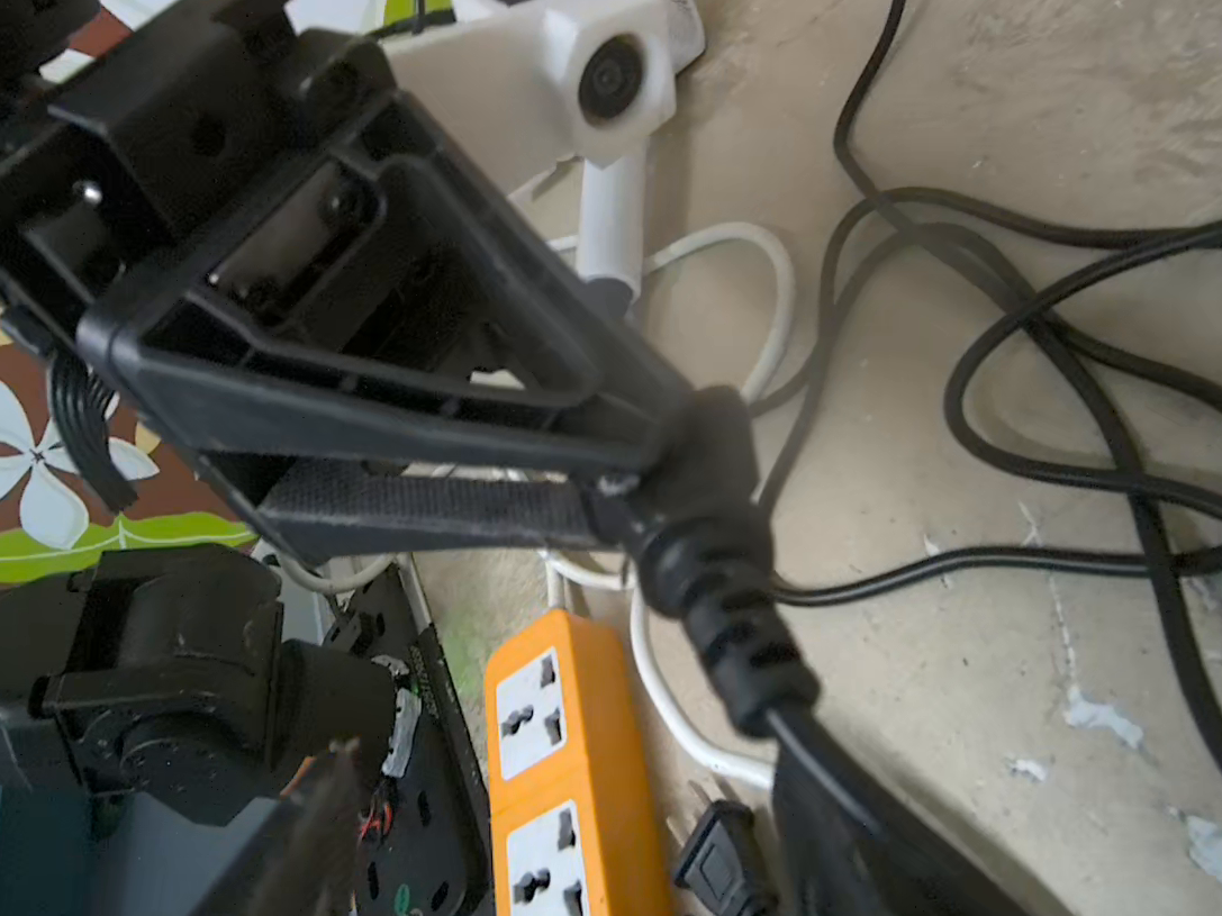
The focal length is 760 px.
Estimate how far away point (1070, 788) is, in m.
0.177
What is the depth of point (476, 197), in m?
0.127
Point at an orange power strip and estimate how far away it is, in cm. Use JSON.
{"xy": [580, 871], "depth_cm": 23.3}
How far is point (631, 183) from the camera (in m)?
0.384
